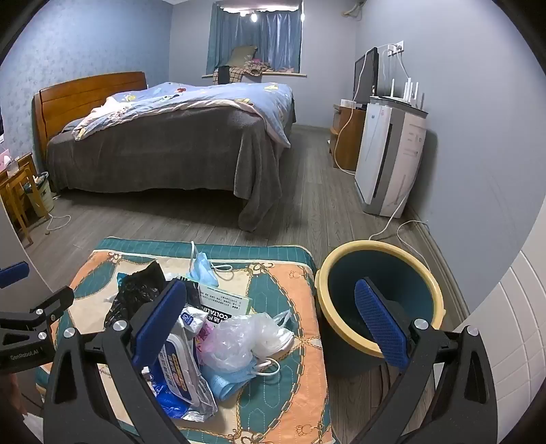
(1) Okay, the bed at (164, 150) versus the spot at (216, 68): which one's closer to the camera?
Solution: The bed at (164, 150).
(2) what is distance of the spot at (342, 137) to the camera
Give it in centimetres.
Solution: About 142.7 centimetres.
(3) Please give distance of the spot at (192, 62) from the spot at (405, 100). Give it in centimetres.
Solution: About 332.6 centimetres.
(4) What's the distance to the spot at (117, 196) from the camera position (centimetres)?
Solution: About 107.7 centimetres.
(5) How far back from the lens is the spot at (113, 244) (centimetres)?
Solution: About 40.3 centimetres.
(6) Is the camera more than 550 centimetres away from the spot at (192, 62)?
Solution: Nope.
